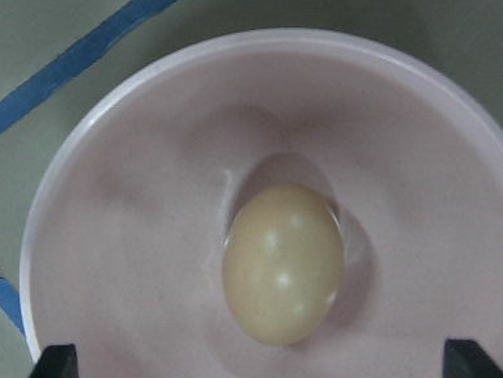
> Need the vertical delta between the gripper's pointing axis and the pink bowl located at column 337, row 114 in tool coordinates.
Looks like 61 mm up.
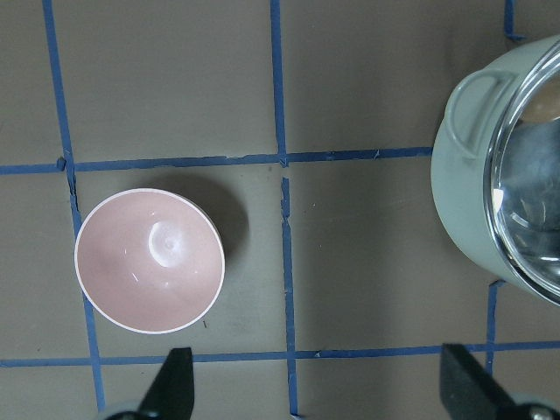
> Need the vertical delta between the gripper's pointing axis and the lid in tool coordinates.
Looks like 77 mm up.
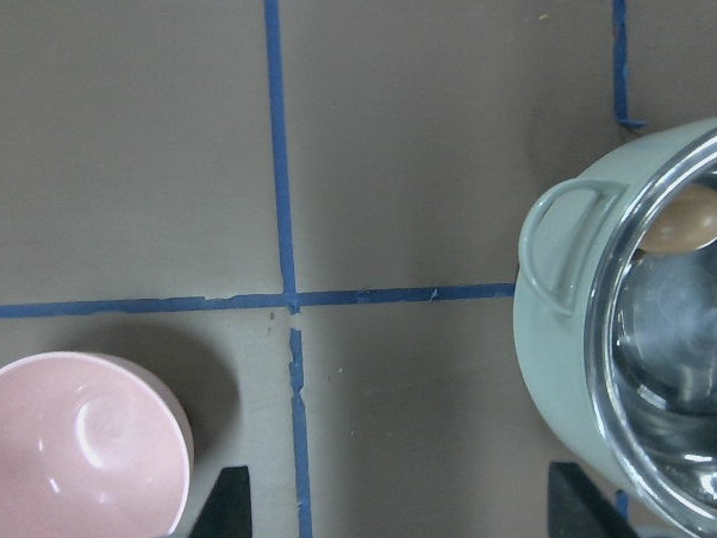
> Need the vertical delta between the gripper's pointing axis and the egg in tool coordinates.
Looks like 78 mm up.
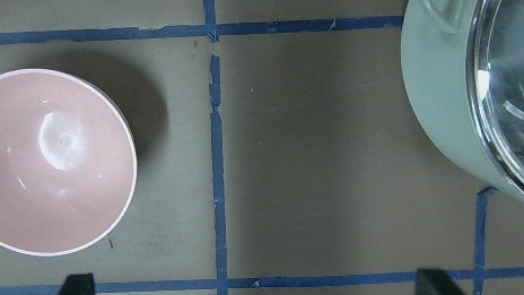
> Need the vertical delta between the gripper's pointing axis and the lid in tool coordinates.
Looks like 57 mm up.
